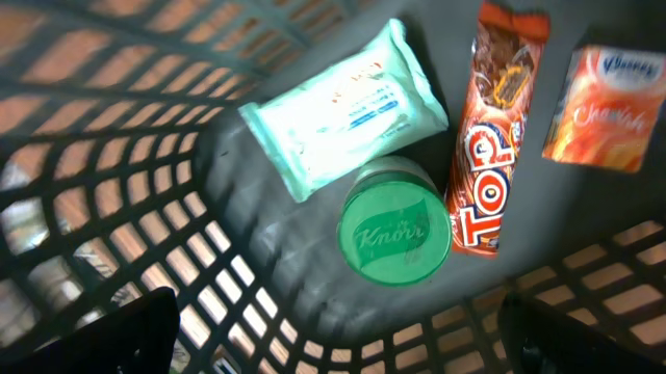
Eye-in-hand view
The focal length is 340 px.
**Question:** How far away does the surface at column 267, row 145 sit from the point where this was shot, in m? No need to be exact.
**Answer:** ~0.26 m

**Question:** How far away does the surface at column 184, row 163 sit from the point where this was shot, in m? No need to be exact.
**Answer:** ~0.27 m

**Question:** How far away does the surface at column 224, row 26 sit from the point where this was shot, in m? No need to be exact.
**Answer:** ~0.15 m

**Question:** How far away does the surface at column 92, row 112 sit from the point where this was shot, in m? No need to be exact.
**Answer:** ~0.15 m

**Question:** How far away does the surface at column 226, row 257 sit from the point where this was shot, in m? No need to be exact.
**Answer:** ~0.27 m

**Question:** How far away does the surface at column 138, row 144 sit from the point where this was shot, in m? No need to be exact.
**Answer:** ~0.21 m

